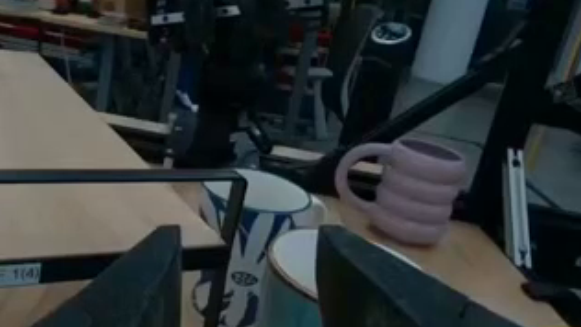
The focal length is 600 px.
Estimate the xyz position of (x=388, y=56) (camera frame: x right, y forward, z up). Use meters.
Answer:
(0.301, 1.933, 0.340)

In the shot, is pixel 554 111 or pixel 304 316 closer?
pixel 304 316

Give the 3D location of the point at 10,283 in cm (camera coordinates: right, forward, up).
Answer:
(-10.4, 21.0, -4.5)

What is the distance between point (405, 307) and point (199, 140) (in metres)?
0.69

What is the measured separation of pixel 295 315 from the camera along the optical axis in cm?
30.8

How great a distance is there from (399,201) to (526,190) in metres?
0.19

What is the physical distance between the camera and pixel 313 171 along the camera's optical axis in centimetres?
77.9

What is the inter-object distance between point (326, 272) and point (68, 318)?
0.156 ft

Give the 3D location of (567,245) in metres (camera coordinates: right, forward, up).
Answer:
(0.356, 0.834, -0.106)

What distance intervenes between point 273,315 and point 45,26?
2.87m

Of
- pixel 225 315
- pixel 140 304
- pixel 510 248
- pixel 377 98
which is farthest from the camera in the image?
pixel 377 98

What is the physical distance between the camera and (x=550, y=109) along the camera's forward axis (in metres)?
0.83

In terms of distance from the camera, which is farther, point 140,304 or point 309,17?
point 309,17

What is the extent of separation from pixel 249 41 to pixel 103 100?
2818 millimetres

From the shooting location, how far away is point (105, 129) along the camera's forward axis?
0.37 m

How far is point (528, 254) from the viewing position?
2.406 ft

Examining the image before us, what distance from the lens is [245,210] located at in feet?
1.35

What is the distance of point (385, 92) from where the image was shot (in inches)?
75.25

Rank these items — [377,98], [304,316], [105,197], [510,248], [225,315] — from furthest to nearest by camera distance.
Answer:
[377,98]
[510,248]
[225,315]
[304,316]
[105,197]

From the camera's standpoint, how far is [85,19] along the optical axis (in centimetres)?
275.3

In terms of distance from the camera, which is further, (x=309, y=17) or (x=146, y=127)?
(x=146, y=127)

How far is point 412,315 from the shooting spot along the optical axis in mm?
74

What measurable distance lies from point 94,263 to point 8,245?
0.112ft
